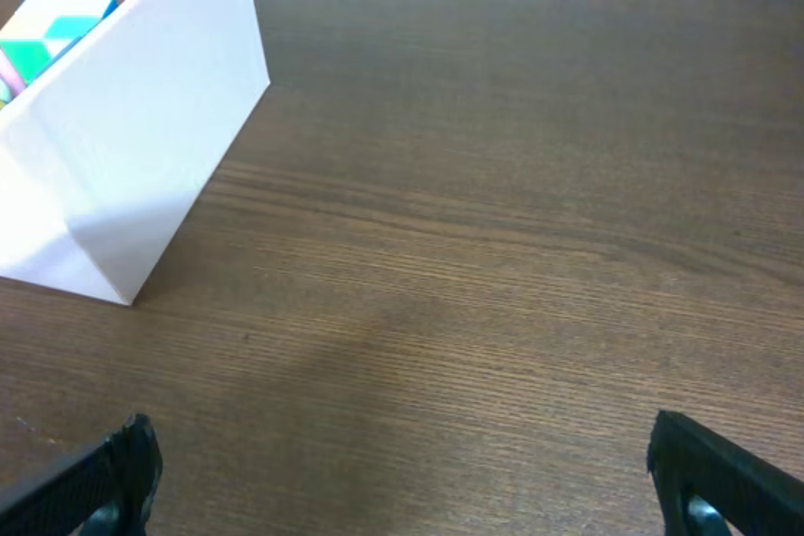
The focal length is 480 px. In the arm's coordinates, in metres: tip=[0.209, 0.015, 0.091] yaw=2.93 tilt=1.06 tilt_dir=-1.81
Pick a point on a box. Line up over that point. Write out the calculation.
Box: pixel (60, 188)
Where the gripper would land: (380, 525)
Offset right in the picture ≈ -0.119 m
Offset up in the picture ≈ 0.096 m
Picture right, in the arm's axes = (cos(yaw), sin(yaw)) = (cos(2.93), sin(2.93)) = (-0.978, 0.210)
Picture up, in the arm's axes = (-sin(yaw), cos(yaw)) = (-0.210, -0.978)
Move = offset right · picture right + offset up · picture up = -0.119 · (-0.978, 0.210) + 0.096 · (-0.210, -0.978) = (0.096, -0.119) m
New position = tip + move = (0.209, 0.015) + (0.096, -0.119) = (0.305, -0.104) m
Distance to move = √(0.096² + (-0.119)²) = 0.153 m
Already lined up (within 0.02 m)? 0.153 ≥ 0.02, so no
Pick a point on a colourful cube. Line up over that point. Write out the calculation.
Colourful cube: pixel (49, 23)
Where the gripper would land: (380, 525)
Offset right in the picture ≈ -0.194 m
Offset up in the picture ≈ 0.244 m
Picture right, in the arm's axes = (cos(yaw), sin(yaw)) = (cos(2.93), sin(2.93)) = (-0.978, 0.210)
Picture up, in the arm's axes = (-sin(yaw), cos(yaw)) = (-0.210, -0.978)
Move = offset right · picture right + offset up · picture up = -0.194 · (-0.978, 0.210) + 0.244 · (-0.210, -0.978) = (0.138, -0.279) m
New position = tip + move = (0.209, 0.015) + (0.138, -0.279) = (0.347, -0.264) m
Distance to move = √(0.138² + (-0.279)²) = 0.311 m
Already lined up (within 0.02 m)? 0.311 ≥ 0.02, so no
